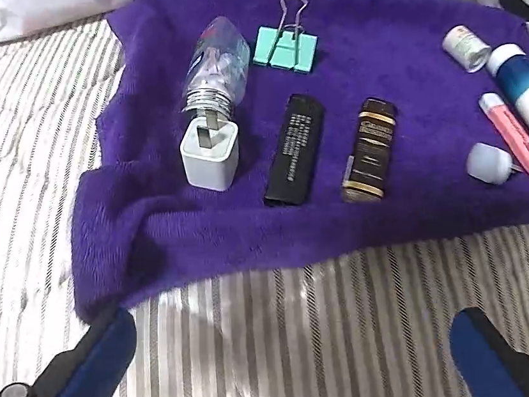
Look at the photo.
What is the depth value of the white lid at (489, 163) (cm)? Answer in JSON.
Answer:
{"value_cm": 22.1}
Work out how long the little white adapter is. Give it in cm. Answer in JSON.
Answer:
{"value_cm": 4.1}
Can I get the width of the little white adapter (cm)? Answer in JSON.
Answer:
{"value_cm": 2.9}
